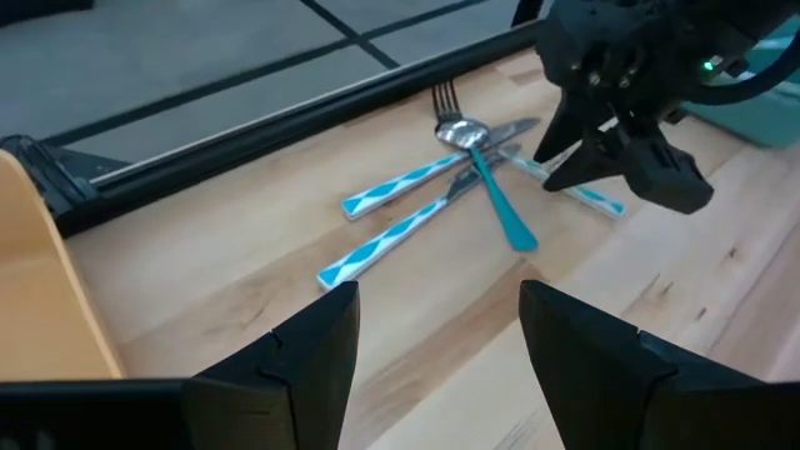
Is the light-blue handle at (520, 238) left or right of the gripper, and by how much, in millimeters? It's 79 millimeters right.
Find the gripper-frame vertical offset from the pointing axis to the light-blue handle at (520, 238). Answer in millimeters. Move 58 millimeters down.
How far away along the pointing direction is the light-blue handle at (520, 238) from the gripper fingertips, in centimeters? The light-blue handle at (520, 238): 19.5 centimeters.
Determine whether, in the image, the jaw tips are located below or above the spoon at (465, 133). In the image, the jaw tips are below the spoon at (465, 133).
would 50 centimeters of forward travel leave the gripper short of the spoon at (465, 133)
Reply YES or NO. NO
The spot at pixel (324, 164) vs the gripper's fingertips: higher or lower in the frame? In the frame, the spot at pixel (324, 164) appears higher than the gripper's fingertips.
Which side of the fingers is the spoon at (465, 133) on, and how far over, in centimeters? About 4.6 centimeters right, I think.
